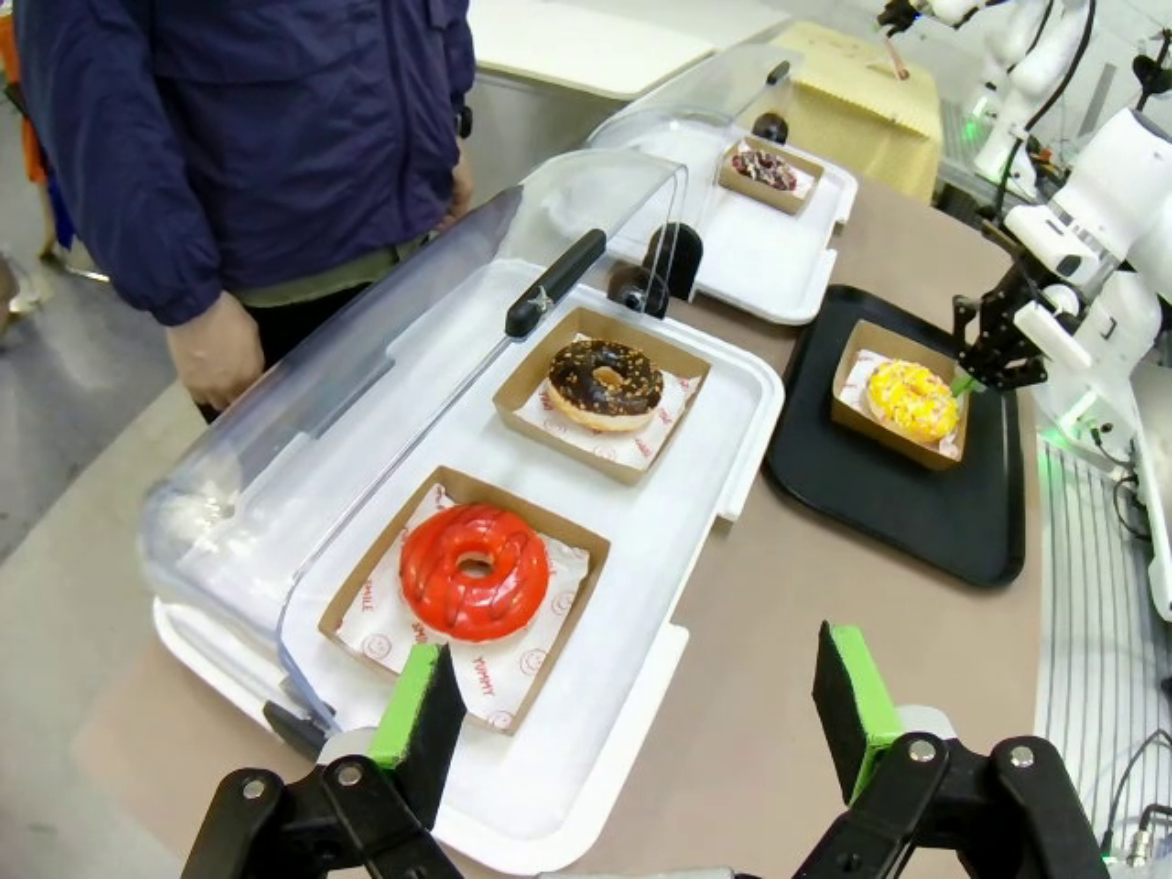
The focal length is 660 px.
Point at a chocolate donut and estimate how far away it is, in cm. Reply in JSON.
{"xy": [605, 383], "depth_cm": 52.6}
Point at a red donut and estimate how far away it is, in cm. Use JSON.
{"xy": [462, 605], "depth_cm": 37.9}
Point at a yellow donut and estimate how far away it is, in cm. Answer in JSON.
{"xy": [909, 398], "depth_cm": 55.7}
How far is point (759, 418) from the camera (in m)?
0.540
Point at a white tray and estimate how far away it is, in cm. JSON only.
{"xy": [531, 795], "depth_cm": 33.8}
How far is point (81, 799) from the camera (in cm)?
94.6
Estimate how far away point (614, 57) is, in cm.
118.8
